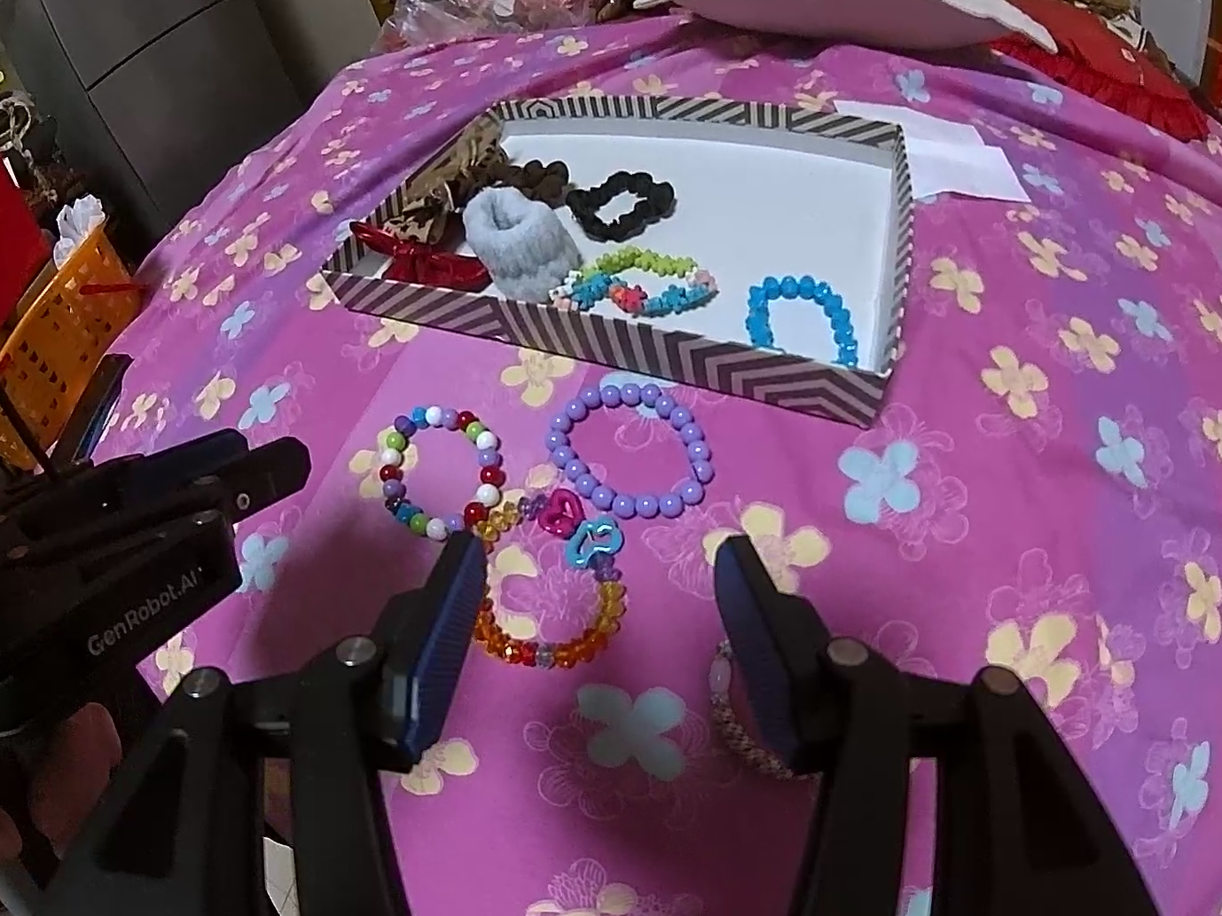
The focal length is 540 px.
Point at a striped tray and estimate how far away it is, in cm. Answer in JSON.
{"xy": [670, 354], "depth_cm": 22.8}
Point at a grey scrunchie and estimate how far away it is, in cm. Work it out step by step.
Position in the image: (518, 238)
Edges: (487, 266), (556, 217)
Size in pixels = sqrt((556 - 487)^2 + (266 - 217)^2) = 85 px
True size: about 4.4 cm
Depth = focal length * true size / size in pixels = 540 * 4.4 / 85 = 28.0 cm
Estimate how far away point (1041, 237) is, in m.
0.254
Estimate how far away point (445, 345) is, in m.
0.298
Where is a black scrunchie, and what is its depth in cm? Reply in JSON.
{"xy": [655, 198], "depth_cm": 31.5}
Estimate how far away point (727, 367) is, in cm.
21.8
